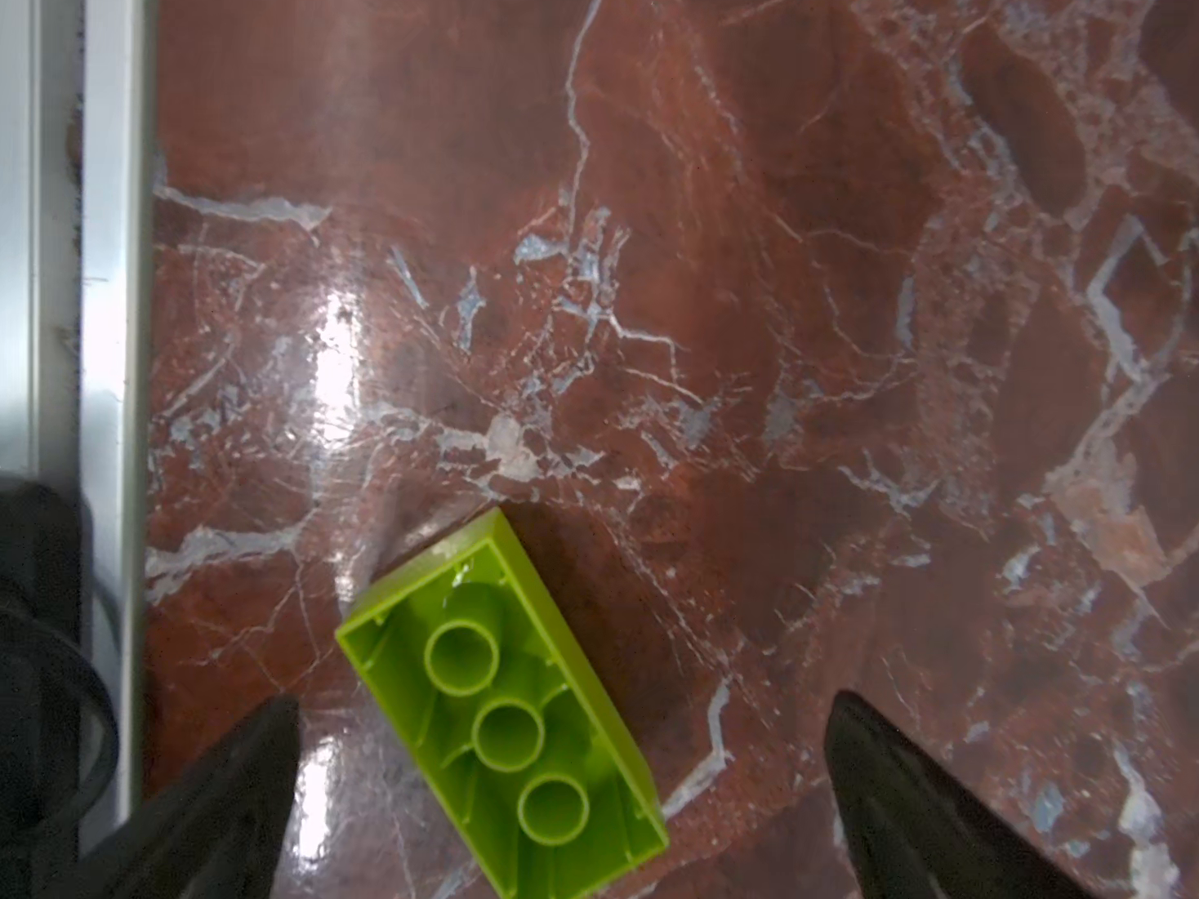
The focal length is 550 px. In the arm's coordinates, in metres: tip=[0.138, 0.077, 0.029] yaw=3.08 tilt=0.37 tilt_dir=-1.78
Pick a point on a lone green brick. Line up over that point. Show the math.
Lone green brick: pixel (497, 711)
Spot straight below the gripper: (550, 709)
Offset right in the image ≈ -0.009 m
Offset up in the image ≈ -0.002 m
Image right, in the arm's axes = (cos(yaw), sin(yaw)) = (cos(3.08), sin(3.08)) = (-0.998, 0.062)
Image up, in the arm's axes = (-sin(yaw), cos(yaw)) = (-0.062, -0.998)
Move = offset right × image right + offset up × image up = -0.009 × (-0.998, 0.062) + (-0.002) × (-0.062, -0.998) = (0.009, 0.001) m
Goal = tip + move = (0.138, 0.077) + (0.009, 0.001) = (0.147, 0.078) m
Length of the move = √(0.009² + 0.001²) = 0.009 m
Lined up before the move (within 0.02 m)? 0.009 < 0.02, so yes
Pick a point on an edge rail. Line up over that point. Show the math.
Edge rail: pixel (116, 176)
Spot straight below the gripper: (550, 709)
Offset right in the image ≈ -0.083 m
Offset up in the image ≈ 0.091 m
Image right, in the arm's axes = (cos(yaw), sin(yaw)) = (cos(3.08), sin(3.08)) = (-0.998, 0.062)
Image up, in the arm's axes = (-sin(yaw), cos(yaw)) = (-0.062, -0.998)
Move = offset right × image right + offset up × image up = -0.083 × (-0.998, 0.062) + 0.091 × (-0.062, -0.998) = (0.077, -0.096) m
Goal = tip + move = (0.138, 0.077) + (0.077, -0.096) = (0.215, -0.019) m
Length of the move = √(0.077² + (-0.096)²) = 0.123 m
Lined up before the move (within 0.02 m)? 0.123 ≥ 0.02, so no
